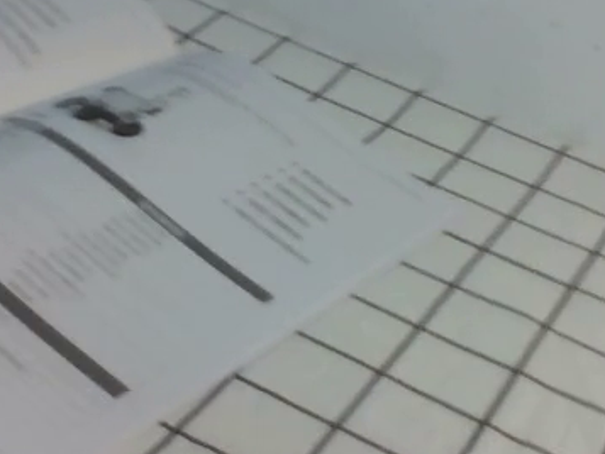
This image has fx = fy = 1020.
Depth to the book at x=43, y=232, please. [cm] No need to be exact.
45
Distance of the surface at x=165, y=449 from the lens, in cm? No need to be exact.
37
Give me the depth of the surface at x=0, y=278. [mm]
424
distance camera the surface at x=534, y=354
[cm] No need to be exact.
45
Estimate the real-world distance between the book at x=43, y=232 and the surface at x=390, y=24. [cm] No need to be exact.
26
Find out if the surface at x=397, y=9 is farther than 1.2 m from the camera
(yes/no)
No
